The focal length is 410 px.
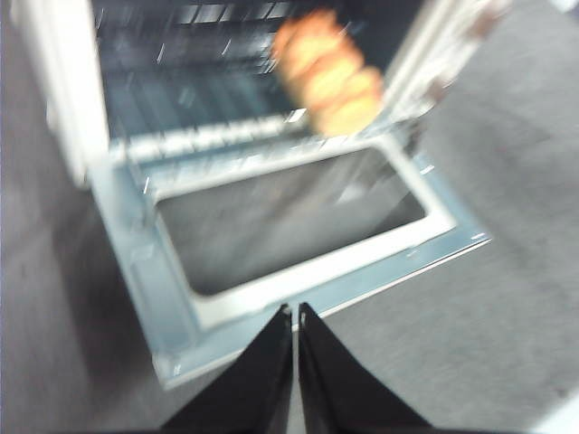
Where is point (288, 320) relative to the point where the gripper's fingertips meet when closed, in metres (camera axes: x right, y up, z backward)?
(-0.002, 0.000, 0.027)

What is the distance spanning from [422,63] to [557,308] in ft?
0.891

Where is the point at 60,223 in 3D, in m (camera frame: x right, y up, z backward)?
(-0.177, -0.005, -0.309)

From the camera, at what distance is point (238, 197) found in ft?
1.204

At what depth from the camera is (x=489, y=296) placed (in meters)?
0.389

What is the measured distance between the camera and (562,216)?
1.584 feet

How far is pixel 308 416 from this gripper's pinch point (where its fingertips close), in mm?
44

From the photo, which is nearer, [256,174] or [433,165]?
[256,174]

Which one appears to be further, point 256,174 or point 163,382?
point 256,174

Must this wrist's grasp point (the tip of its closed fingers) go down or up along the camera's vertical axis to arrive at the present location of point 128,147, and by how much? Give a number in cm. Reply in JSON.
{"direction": "up", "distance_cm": 7.6}

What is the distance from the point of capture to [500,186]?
479 mm

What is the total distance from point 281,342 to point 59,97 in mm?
210

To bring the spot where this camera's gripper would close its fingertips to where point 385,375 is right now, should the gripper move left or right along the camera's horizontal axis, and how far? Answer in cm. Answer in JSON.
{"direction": "right", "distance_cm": 6.9}

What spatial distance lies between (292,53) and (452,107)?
0.295 metres

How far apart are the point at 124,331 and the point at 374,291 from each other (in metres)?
0.184

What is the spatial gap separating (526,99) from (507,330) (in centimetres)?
38.5

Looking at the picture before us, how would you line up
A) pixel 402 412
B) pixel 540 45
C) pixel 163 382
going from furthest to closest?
pixel 540 45 → pixel 163 382 → pixel 402 412

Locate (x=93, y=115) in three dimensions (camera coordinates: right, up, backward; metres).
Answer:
(-0.123, 0.062, -0.251)

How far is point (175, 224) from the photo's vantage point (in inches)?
13.20

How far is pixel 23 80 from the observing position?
0.368 meters

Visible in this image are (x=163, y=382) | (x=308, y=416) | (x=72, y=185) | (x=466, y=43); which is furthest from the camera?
(x=466, y=43)

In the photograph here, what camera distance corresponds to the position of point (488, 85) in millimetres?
589

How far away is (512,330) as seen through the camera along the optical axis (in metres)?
0.376

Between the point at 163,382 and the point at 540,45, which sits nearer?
the point at 163,382

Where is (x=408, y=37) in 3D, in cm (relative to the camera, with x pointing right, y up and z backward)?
(9.2, 14.8, -33.9)

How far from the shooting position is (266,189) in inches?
14.97

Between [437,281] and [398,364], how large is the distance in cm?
9.4
